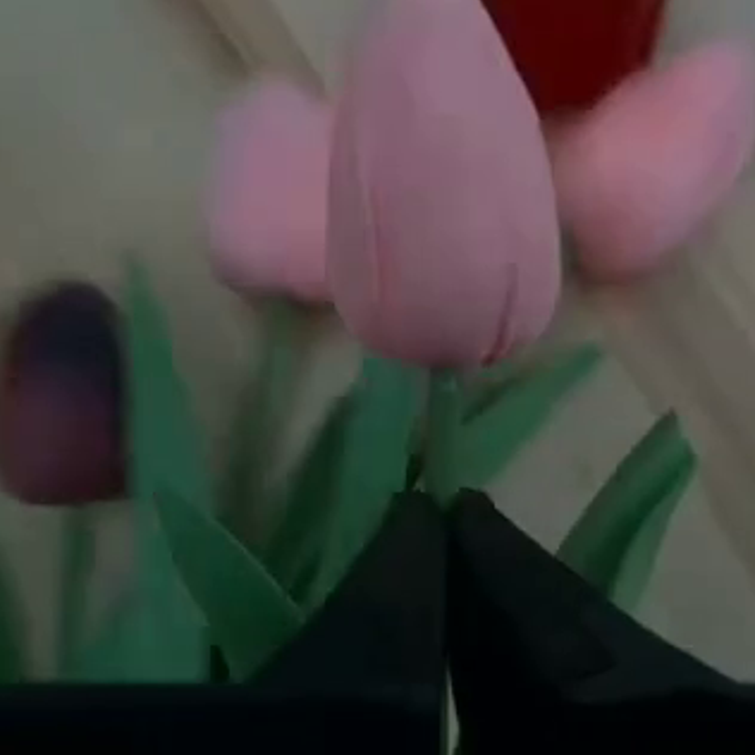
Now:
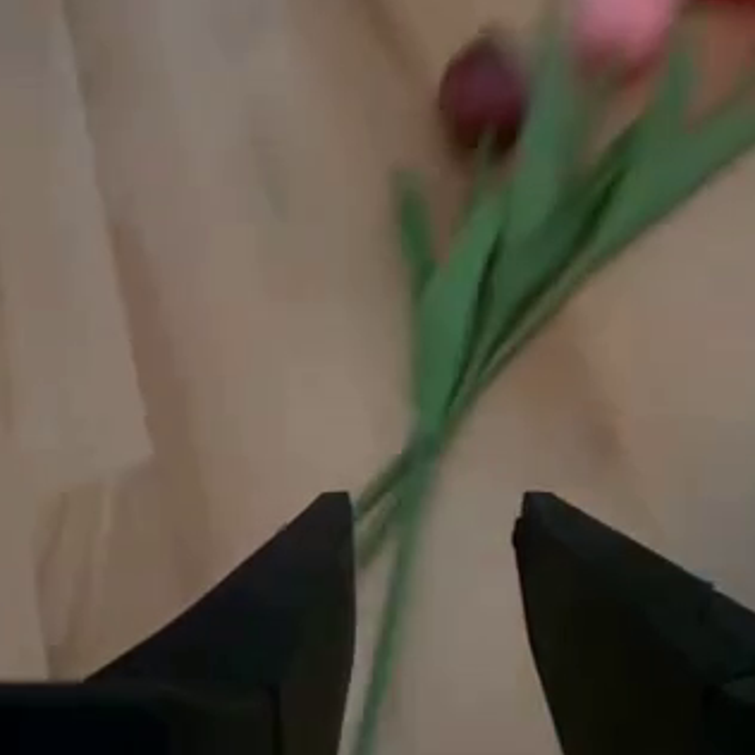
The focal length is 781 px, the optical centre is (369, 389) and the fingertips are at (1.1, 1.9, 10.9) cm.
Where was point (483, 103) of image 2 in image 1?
[61, 455]
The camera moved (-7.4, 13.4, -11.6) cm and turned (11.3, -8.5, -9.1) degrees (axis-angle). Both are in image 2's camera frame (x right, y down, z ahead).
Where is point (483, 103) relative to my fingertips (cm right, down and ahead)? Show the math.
Same point in image 1: (61, 455)
Lens distortion: small
Without the rotation = (61, 455) rotated by (-11.3, 8.5, 9.1) degrees = (163, 567)
Parallax in y = 567 − 103 = 464 px
Pixels from centre = 567 − 389 = 178 px
Depth = (focal length × move down − pixels from centre × move ahead) / parallax = (781 × 13.4 − 178 × (-11.6)) / 464 = (10465.4 − (-2064.8)) / 464 = 12530.2 / 464 = 27.0 cm
Right of the camera = (x − centre x) × depth / focal length = (483 − 369) × 27.0 / 781 = 3.9 cm
Down from the camera = (y − centre y) × depth / focal length = (103 − 389) × 27.0 / 781 = -9.9 cm
From the fingertips = (right, down, depth) − fingertips = (3.9, -9.9, 27.0) − (1.1, 1.9, 10.9) = (2.8, -11.8, 16.1) cm
Would closing now pinch that exact spot? no
